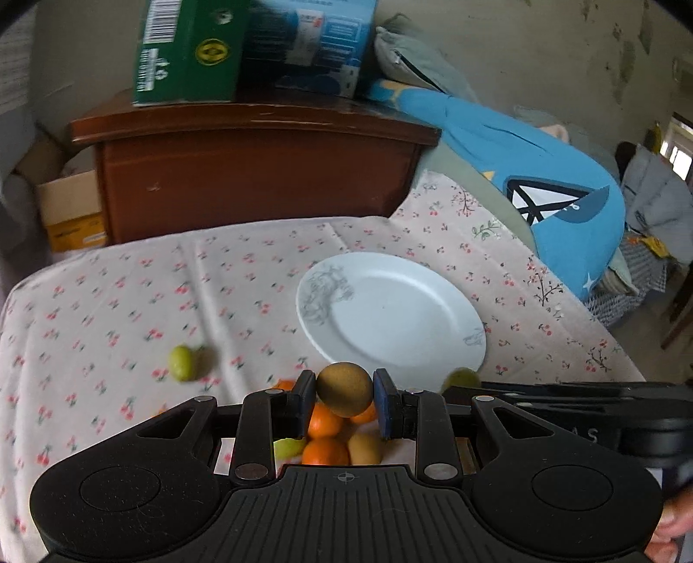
how much farther is the spot at pixel (518, 135) compared to the spot at pixel (261, 457)
No need to be exact. Answer: Approx. 267 mm.
Could you estimate how far the round brown fruit seen at (343, 388) is from the camera? No need to be exact. Answer: Approx. 141 mm.
Tell me the distance from the viewpoint to the spot at pixel (319, 40). No need to be exact. Answer: Approx. 452 mm.
Which is more close to camera, the spot at pixel (231, 231) or the spot at pixel (415, 31)? Answer: The spot at pixel (231, 231).
Say which is nearer to the lens: the spot at pixel (480, 149) or the spot at pixel (204, 450). Answer: The spot at pixel (204, 450).
If I drew a straight line from the spot at pixel (261, 457) to the round brown fruit seen at (343, 388), how long would it be? No need to be exact. Answer: Approx. 77 mm.
